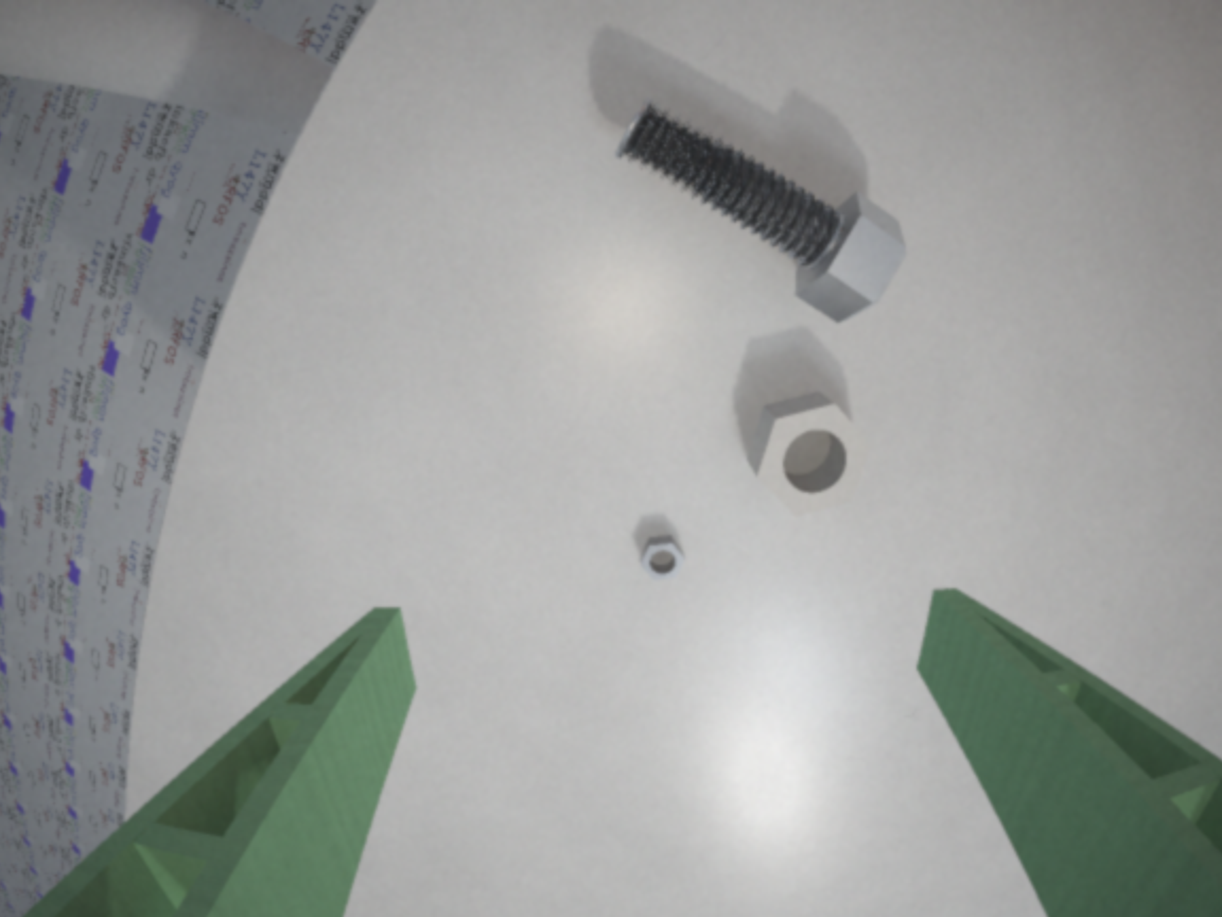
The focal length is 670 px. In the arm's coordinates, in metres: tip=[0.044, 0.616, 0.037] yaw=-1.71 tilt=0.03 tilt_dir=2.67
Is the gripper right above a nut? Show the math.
Nut: at (667, 567)
Where the gripper would land: (643, 426)
Gap right in the picture ≈ 0.007 m
Gap up in the picture ≈ -0.049 m
Picture right, in the arm's axes = (cos(yaw), sin(yaw)) = (cos(-1.71), sin(-1.71)) = (-0.139, -0.990)
Picture up, in the arm's axes = (-sin(yaw), cos(yaw)) = (0.990, -0.139)
Move = gap right · picture right + gap up · picture up = 0.007 · (-0.139, -0.990) + (-0.049) · (0.990, -0.139) = (-0.049, 0.000) m
Target = tip + move = (0.044, 0.616) + (-0.049, 0.000) = (-0.005, 0.616) m
Distance to move = √((-0.049)² + 0.000²) = 0.049 m
Lined up (within 0.02 m)? 0.049 ≥ 0.02, so no
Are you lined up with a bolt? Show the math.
Bolt: at (781, 213)
Where the gripper would land: (643, 426)
Gap right in the picture ≈ 0.036 m
Gap up in the picture ≈ 0.065 m
Picture right, in the arm's axes = (cos(yaw), sin(yaw)) = (cos(-1.71), sin(-1.71)) = (-0.139, -0.990)
Picture up, in the arm's axes = (-sin(yaw), cos(yaw)) = (0.990, -0.139)
Move = gap right · picture right + gap up · picture up = 0.036 · (-0.139, -0.990) + 0.065 · (0.990, -0.139) = (0.059, -0.045) m
Target = tip + move = (0.044, 0.616) + (0.059, -0.045) = (0.103, 0.571) m
Distance to move = √(0.059² + (-0.045)²) = 0.074 m
Lined up (within 0.02 m)? 0.074 ≥ 0.02, so no
